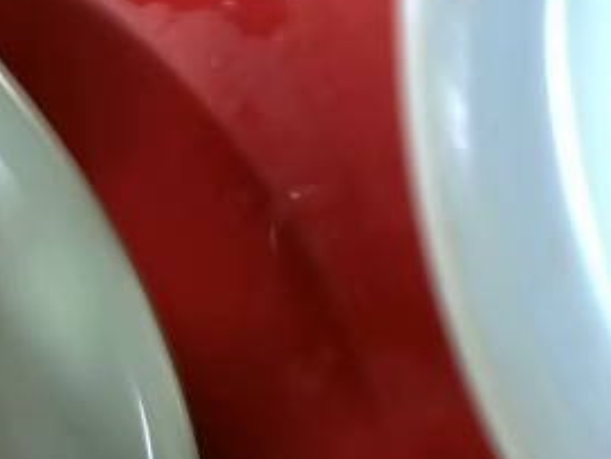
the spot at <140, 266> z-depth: 96 mm
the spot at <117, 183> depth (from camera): 95 mm
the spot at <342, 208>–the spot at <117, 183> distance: 30 mm
